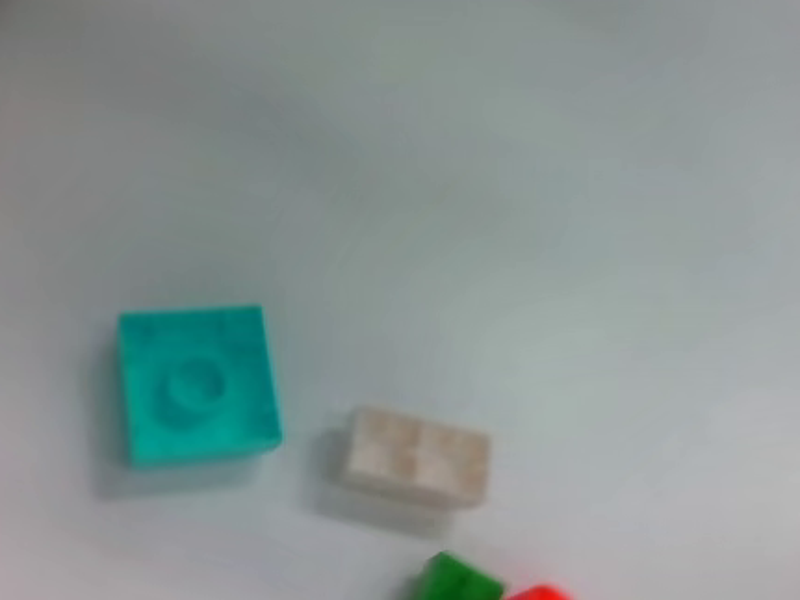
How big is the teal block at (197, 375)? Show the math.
True span ~ 3.2 cm
Edges: (191, 310), (207, 460)
Apparent span = sqrt((207 - 191)**2 + (460 - 310)**2) = 151 px
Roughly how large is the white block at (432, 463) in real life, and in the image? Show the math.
True span ~ 3.1 cm
Edges: (349, 444), (487, 476)
Apparent span = sqrt((487 - 349)**2 + (476 - 444)**2) = 142 px
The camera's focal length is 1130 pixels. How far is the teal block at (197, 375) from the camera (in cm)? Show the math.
Distance from the camera = focal length * true span / apparent span = 1130 * 3.2 / 151 = 23.9 cm
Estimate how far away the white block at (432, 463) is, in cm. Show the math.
Distance from the camera = focal length * true span / apparent span = 1130 * 3.1 / 142 = 24.7 cm
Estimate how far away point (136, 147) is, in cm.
26.7
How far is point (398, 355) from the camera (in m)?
0.27
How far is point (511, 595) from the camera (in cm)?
25.0
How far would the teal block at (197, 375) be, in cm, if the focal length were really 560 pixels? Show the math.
Distance from the camera = focal length * true span / apparent span = 560 * 3.2 / 151 = 11.9 cm
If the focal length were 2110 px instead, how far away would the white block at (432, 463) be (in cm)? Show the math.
Distance from the camera = focal length * true span / apparent span = 2110 * 3.1 / 142 = 46.1 cm
